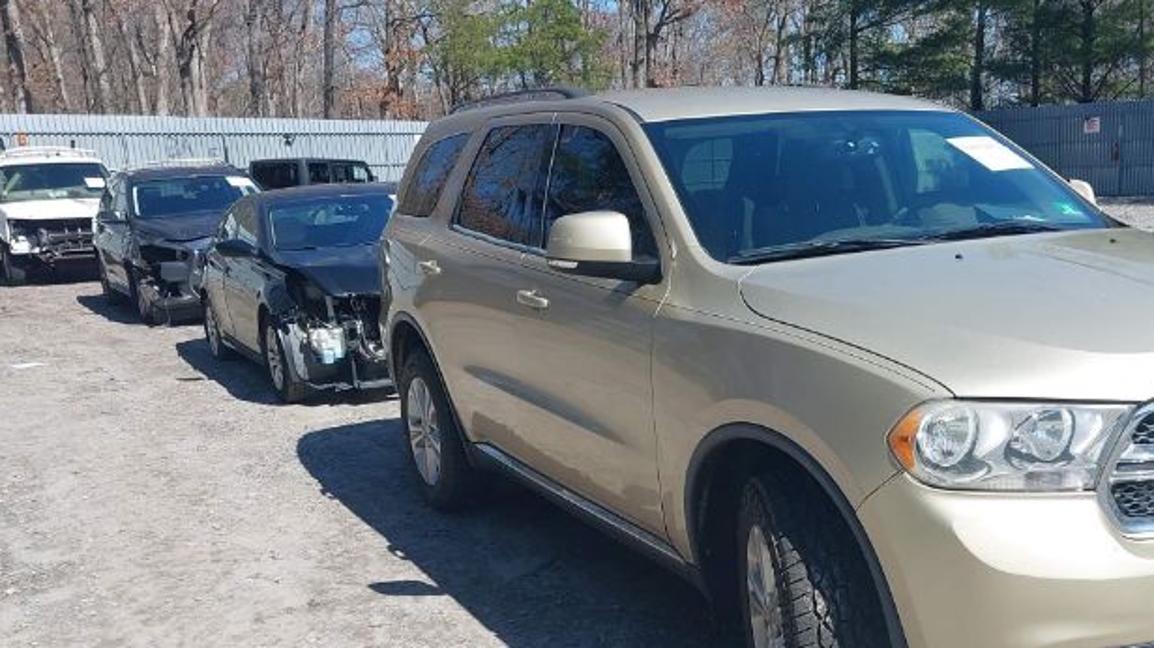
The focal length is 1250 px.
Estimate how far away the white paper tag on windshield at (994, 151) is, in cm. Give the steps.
Edges: (946, 141), (1032, 165)
Actual size: about 34.3 cm
Apparent size = sqrt((1032 - 946)^2 + (165 - 141)^2) = 89 px
Distance from the camera = focal length * actual size / apparent size = 1250 * 34.3 / 89 = 481.7 cm
